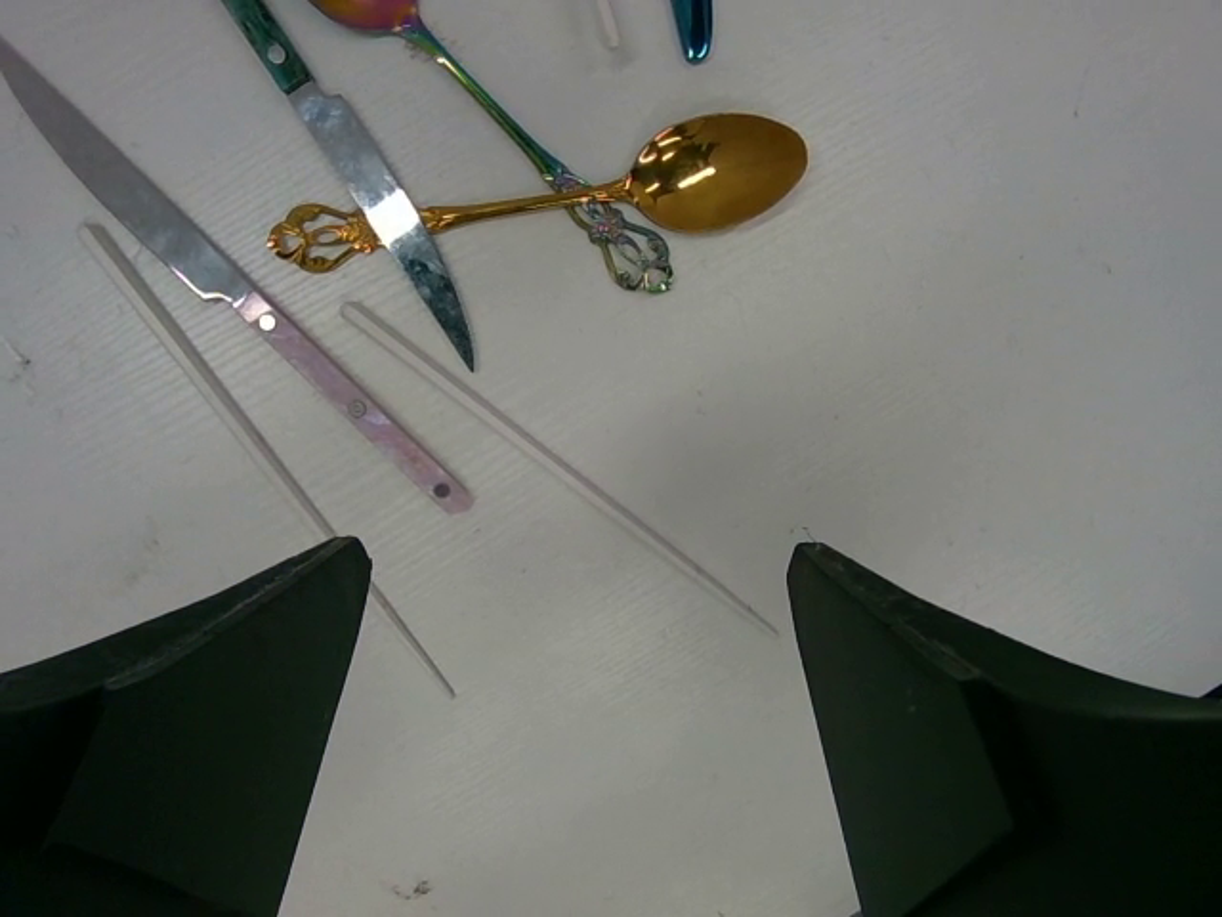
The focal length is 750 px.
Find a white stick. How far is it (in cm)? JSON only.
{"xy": [388, 339], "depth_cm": 29.3}
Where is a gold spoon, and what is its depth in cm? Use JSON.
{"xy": [711, 172], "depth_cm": 28.0}
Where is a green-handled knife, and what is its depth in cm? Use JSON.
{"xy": [329, 115], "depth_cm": 27.5}
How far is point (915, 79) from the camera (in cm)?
30.3
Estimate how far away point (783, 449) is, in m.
0.323
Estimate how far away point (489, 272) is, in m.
0.294
